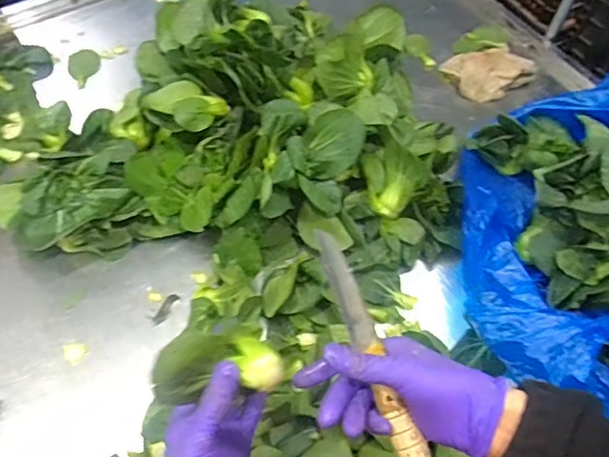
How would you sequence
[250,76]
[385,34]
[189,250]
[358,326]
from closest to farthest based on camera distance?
1. [358,326]
2. [250,76]
3. [189,250]
4. [385,34]

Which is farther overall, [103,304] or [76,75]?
[76,75]

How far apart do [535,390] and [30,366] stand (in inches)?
21.71

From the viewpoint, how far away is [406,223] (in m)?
0.701

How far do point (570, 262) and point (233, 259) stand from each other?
41.1 centimetres

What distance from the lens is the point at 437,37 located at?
1.048 metres

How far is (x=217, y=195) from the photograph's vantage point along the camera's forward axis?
2.168 ft

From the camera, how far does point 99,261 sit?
28.61 inches

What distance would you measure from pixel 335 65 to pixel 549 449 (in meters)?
0.553

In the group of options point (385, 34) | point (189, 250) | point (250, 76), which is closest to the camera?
point (250, 76)

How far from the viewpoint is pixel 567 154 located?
29.34 inches

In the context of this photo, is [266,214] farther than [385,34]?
No

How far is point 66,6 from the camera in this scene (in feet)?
3.231

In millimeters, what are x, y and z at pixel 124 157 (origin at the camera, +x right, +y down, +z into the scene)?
(-216, -85, 671)

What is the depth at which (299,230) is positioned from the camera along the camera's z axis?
71.5 centimetres

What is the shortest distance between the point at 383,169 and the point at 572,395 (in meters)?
0.407

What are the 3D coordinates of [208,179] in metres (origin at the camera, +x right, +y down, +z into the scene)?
(-0.115, -0.058, 0.665)

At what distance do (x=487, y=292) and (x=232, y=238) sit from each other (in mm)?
310

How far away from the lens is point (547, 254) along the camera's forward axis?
27.22 inches

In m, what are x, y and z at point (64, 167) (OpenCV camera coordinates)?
(-0.275, -0.070, 0.644)

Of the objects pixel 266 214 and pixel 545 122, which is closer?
pixel 266 214

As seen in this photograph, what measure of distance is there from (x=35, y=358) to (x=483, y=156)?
2.098ft

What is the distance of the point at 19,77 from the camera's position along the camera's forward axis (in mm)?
869
